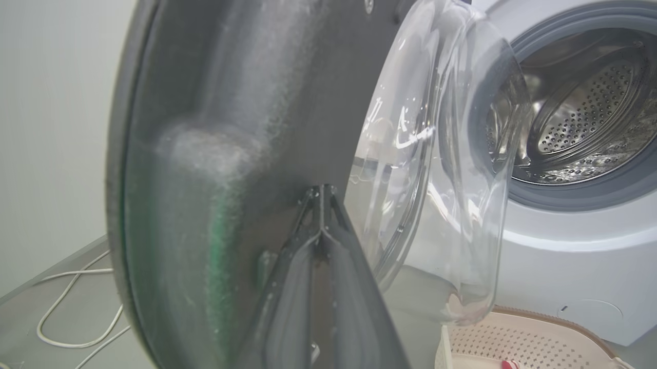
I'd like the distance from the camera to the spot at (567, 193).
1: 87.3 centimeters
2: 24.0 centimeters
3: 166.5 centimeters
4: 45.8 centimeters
4: 45.8 centimeters
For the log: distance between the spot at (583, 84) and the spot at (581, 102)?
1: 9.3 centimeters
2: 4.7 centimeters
2: 4.7 centimeters
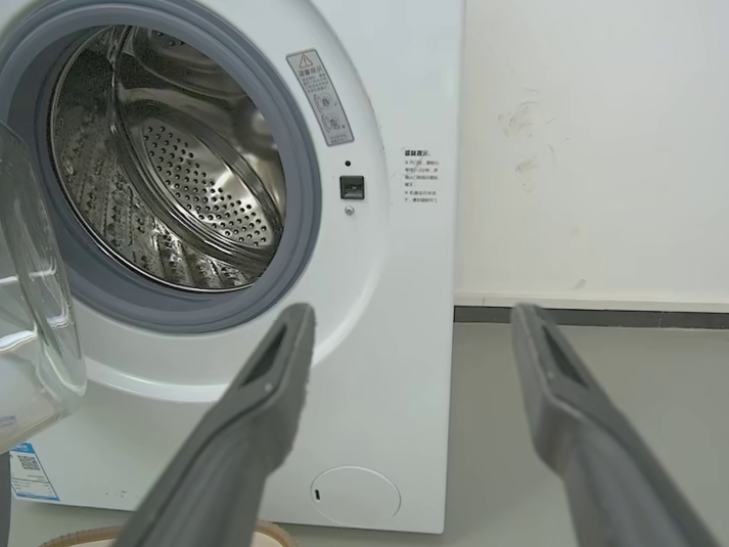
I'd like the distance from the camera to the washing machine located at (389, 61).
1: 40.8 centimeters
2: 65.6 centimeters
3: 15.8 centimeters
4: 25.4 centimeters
1: 40.8 centimeters
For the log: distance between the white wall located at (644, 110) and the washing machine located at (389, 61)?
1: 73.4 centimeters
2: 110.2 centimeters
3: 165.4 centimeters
1: 73.4 centimeters
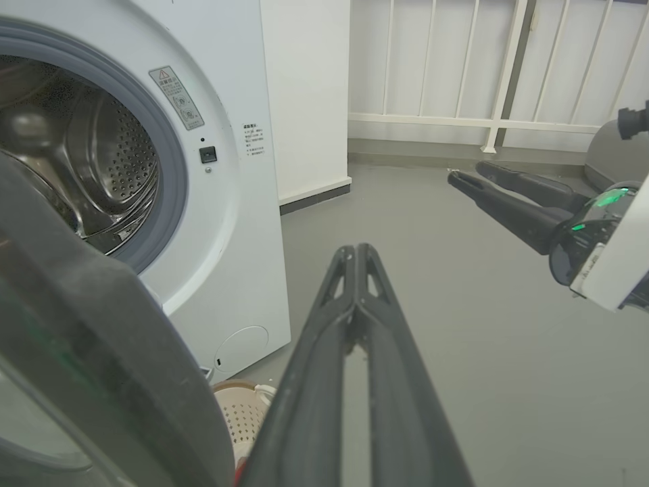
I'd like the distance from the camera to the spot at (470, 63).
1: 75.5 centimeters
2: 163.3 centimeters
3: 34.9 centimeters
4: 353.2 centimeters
2: 163.3 centimeters
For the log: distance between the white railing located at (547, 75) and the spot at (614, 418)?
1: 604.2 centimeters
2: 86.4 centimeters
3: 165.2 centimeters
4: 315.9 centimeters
3: 165.2 centimeters
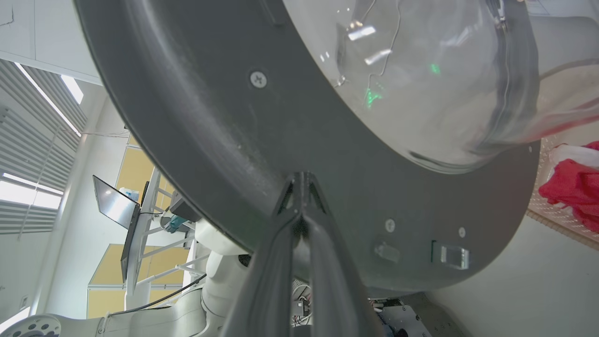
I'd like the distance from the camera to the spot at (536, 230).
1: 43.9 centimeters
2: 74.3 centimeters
1: 43.9 centimeters
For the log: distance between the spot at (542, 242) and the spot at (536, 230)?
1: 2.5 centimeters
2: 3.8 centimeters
1: 2.5 centimeters
